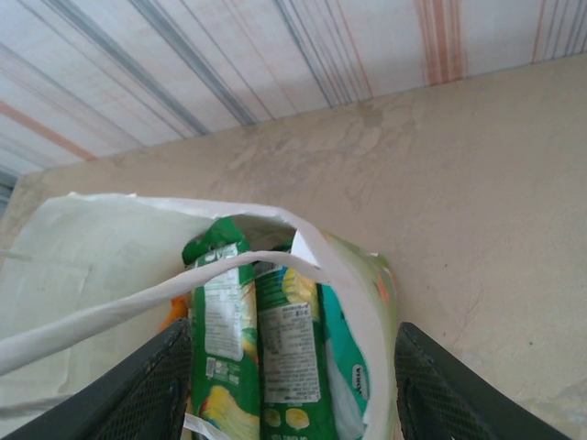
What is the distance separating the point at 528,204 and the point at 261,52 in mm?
318

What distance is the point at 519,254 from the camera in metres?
0.326

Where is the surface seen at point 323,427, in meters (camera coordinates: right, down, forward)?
(0.019, 0.122, 0.209)

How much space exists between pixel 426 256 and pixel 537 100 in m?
0.199

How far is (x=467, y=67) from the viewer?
397 mm

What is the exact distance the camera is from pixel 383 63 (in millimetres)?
404

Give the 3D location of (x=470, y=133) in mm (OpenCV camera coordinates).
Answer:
(192, -91, 385)

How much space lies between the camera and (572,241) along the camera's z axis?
31.2 cm

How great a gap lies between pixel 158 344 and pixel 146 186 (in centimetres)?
55.2

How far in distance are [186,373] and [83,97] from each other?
542mm

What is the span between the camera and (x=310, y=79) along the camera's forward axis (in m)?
0.437

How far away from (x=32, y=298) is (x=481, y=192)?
38.7 centimetres

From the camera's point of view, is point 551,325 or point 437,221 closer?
point 551,325

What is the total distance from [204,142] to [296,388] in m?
0.431

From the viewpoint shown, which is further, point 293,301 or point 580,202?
point 580,202

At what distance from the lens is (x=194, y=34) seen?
1.279ft

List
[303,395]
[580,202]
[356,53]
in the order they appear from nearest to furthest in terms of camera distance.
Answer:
1. [303,395]
2. [580,202]
3. [356,53]

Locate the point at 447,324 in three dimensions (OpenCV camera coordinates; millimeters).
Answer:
(144, 99, 331)

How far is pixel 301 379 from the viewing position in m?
0.220

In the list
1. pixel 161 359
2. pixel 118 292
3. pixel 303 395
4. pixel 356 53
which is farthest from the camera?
pixel 356 53

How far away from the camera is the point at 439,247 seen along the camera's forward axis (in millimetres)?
359

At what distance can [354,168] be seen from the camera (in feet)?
1.416

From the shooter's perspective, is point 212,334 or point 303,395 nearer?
point 303,395
